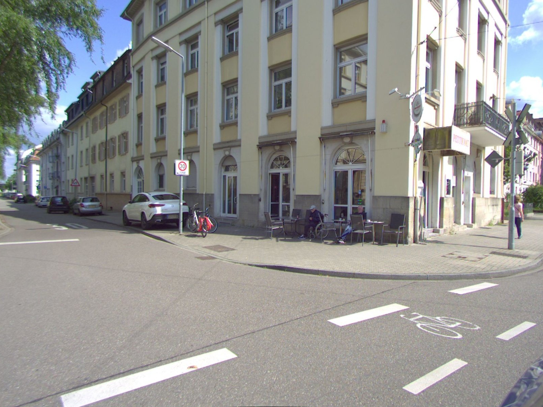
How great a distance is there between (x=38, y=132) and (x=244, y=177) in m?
9.43

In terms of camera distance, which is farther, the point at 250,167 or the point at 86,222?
the point at 86,222

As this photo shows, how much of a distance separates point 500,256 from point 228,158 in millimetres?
12882

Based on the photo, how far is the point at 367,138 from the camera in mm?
12338

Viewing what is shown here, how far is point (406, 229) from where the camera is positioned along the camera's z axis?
11268mm

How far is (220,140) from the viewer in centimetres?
1836

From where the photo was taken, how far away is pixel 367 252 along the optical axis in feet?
31.6

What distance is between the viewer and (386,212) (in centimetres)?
1176

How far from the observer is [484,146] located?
17801mm

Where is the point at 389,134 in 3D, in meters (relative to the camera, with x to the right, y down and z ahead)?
(4.09, -2.31, 11.64)

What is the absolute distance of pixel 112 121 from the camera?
30471 millimetres

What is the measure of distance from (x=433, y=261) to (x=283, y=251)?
13.2 ft

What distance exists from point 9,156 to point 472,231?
4003cm

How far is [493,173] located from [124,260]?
832 inches

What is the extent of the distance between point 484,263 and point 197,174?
49.8 feet

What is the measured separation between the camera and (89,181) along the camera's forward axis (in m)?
37.5

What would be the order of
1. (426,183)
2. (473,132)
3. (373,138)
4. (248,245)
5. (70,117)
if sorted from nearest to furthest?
(248,245), (373,138), (426,183), (473,132), (70,117)

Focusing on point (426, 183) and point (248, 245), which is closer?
point (248, 245)

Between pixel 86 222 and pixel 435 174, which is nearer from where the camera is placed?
pixel 435 174

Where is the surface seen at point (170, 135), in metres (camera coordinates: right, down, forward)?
(-6.49, -4.20, 21.49)

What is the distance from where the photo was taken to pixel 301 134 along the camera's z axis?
14262 mm

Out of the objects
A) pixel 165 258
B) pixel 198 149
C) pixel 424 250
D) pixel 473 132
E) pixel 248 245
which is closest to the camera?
pixel 165 258

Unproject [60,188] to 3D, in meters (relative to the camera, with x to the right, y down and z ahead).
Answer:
(-32.69, -2.19, 52.12)
